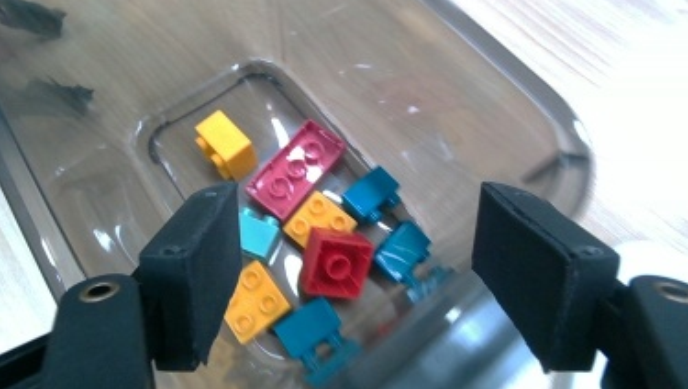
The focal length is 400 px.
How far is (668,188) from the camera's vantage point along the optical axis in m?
0.269

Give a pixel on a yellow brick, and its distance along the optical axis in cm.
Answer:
(224, 145), 22.8 cm

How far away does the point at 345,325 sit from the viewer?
229mm

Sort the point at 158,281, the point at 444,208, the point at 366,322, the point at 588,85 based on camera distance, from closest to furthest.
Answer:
the point at 158,281
the point at 366,322
the point at 444,208
the point at 588,85

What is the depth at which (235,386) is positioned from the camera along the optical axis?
0.215 metres

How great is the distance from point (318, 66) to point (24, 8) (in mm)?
171

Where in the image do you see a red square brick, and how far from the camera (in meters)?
(336,263), 0.218 meters

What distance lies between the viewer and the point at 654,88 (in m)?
0.298

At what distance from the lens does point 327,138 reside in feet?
0.839

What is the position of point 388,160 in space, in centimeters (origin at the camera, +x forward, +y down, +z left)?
(26.9, -2.3, -2.9)

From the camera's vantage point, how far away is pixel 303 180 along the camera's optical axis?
245 millimetres

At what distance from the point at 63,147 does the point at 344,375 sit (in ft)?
0.868

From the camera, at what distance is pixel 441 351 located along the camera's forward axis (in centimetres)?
11.1

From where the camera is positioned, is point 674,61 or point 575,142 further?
point 674,61

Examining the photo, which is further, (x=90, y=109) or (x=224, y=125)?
(x=90, y=109)

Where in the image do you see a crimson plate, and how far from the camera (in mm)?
[296, 167], 247 mm

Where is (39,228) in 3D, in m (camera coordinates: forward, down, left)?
(0.114, 0.010, 0.090)

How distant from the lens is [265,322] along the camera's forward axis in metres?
0.205

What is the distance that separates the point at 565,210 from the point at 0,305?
29.6 centimetres

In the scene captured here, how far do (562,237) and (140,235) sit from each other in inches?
9.45
